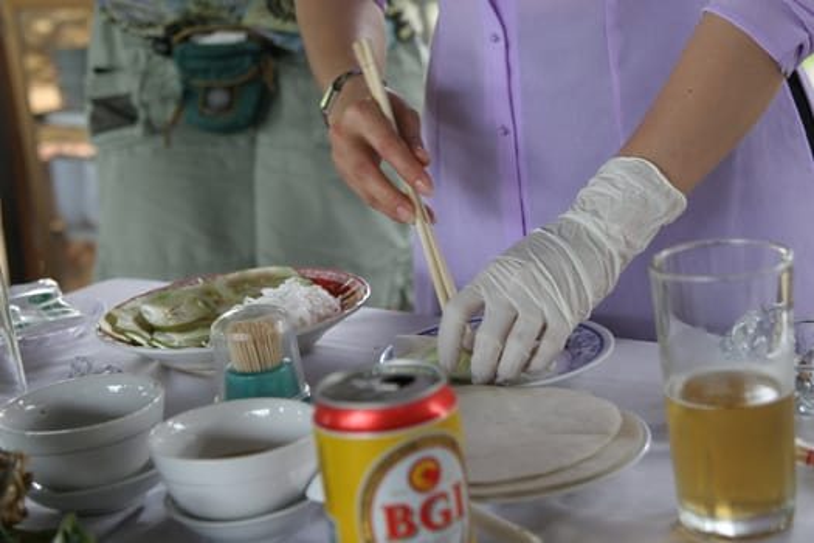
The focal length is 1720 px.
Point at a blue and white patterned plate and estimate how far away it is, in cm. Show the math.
Location: (566, 362)
Endpoints: (380, 359), (610, 352)
Apparent size = sqrt((610 - 380)**2 + (359 - 352)**2) = 230 px
Real size ~ 17.9 cm
Depth = focal length * real size / apparent size = 1720 * 17.9 / 230 = 133.9 cm
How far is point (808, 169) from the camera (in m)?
1.54
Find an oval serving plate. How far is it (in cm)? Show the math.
Location: (202, 354)
Endpoints: (106, 342), (369, 289)
Apparent size = sqrt((369 - 106)**2 + (342 - 289)**2) = 268 px
Real size ~ 22.9 cm
Depth = focal length * real size / apparent size = 1720 * 22.9 / 268 = 147.0 cm
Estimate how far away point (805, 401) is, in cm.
119.9
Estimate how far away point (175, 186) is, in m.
2.71
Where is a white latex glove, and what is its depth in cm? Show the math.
Location: (557, 272)
Endpoints: (448, 368), (662, 176)
Apparent size = sqrt((662 - 448)**2 + (368 - 176)**2) = 288 px
Real size ~ 21.8 cm
Depth = focal length * real size / apparent size = 1720 * 21.8 / 288 = 130.2 cm
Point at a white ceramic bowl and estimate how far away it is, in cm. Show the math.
Location: (236, 456)
Endpoints: (157, 467), (313, 446)
Apparent size = sqrt((313 - 157)**2 + (467 - 446)**2) = 157 px
Real size ~ 10.2 cm
Depth = focal length * real size / apparent size = 1720 * 10.2 / 157 = 111.7 cm
